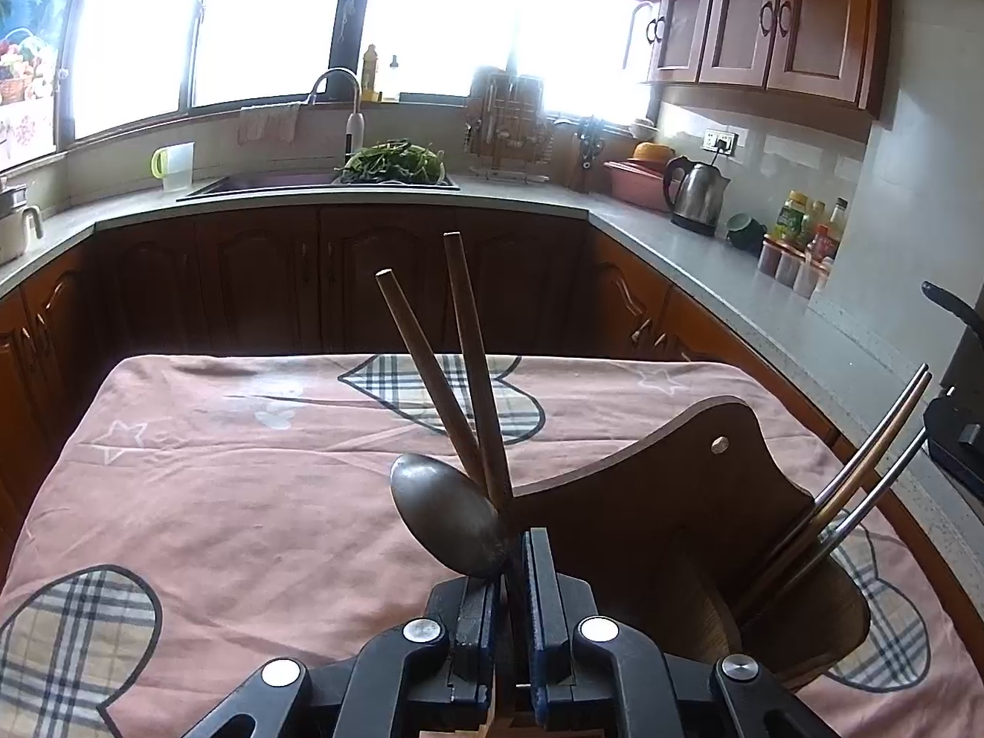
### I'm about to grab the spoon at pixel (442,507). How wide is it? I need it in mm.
19 millimeters

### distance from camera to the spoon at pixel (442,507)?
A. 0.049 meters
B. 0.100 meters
B.

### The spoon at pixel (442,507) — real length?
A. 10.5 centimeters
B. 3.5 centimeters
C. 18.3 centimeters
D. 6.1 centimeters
B.

